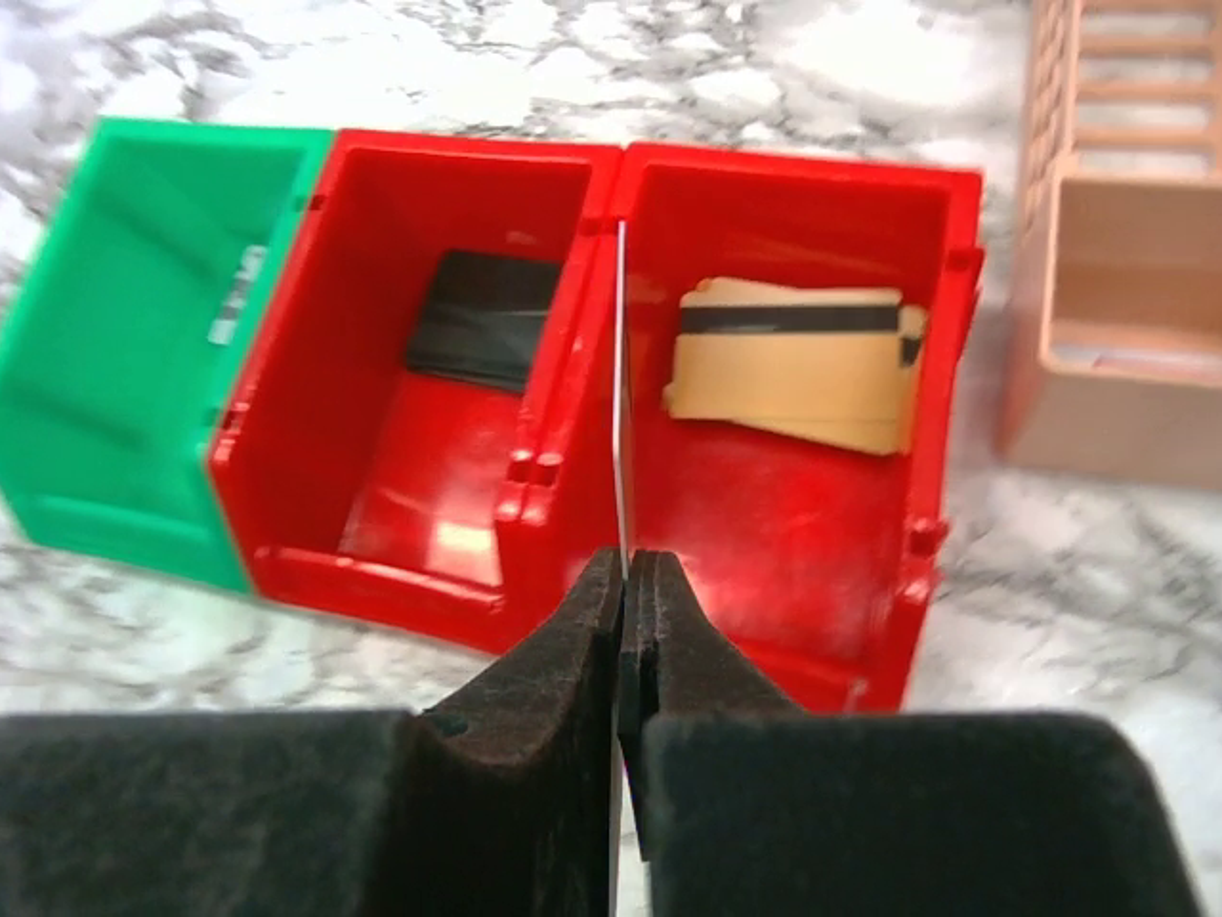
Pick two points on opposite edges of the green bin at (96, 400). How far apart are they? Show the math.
Physical size: about 18.1 cm
Edge pixels: (94, 554), (173, 122)
Apparent size = sqrt((173 - 94)^2 + (554 - 122)^2) = 439 px
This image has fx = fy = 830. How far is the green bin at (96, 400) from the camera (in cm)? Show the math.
Depth = focal length * physical size / apparent size = 830 * 18.1 / 439 = 34.2 cm
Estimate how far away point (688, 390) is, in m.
0.32
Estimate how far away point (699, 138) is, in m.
0.38
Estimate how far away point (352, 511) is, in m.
0.35
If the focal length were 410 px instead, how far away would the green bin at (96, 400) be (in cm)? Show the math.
Depth = focal length * physical size / apparent size = 410 * 18.1 / 439 = 16.9 cm
